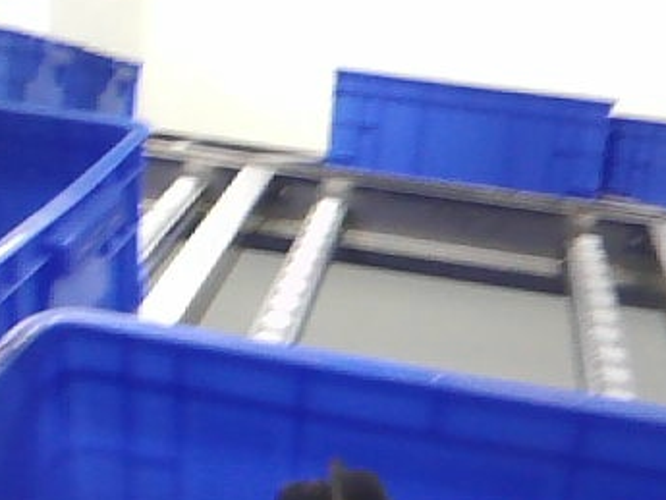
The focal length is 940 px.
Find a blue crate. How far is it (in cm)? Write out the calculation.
Pixel: (396, 126)
Opposite edges: (334, 119), (602, 150)
Size in the image = √((602 − 334)² + (150 − 119)²) = 270 px
True size ≈ 38.6 cm
Distance = focal length × true size / size in the image = 940 × 38.6 / 270 = 134.4 cm
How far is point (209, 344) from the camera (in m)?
0.467
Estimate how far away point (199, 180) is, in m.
1.101
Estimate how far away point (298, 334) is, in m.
0.849
